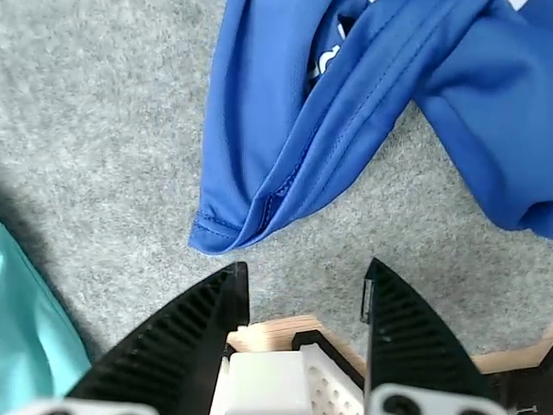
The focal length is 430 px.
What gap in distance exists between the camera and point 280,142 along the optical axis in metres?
0.198

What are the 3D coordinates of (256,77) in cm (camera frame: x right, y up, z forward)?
(-0.9, 5.8, 19.1)

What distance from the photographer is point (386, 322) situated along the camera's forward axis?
101mm

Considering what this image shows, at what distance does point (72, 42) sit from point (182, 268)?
12.4cm

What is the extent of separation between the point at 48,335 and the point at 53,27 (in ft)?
0.517

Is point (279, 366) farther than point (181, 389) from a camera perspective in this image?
Yes

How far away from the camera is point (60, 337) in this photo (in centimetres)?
23.5

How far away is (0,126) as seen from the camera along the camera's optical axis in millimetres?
209

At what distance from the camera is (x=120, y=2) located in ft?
0.626

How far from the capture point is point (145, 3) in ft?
0.628

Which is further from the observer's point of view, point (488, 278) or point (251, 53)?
point (488, 278)

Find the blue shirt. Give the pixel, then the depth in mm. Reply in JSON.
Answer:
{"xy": [351, 105], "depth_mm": 174}

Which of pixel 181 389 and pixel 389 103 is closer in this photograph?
pixel 181 389

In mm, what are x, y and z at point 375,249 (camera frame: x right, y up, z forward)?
(54, -22, 235)

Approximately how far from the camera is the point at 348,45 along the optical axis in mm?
167

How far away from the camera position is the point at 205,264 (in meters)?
0.235

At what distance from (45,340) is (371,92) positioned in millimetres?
210

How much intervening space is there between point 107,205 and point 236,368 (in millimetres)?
106
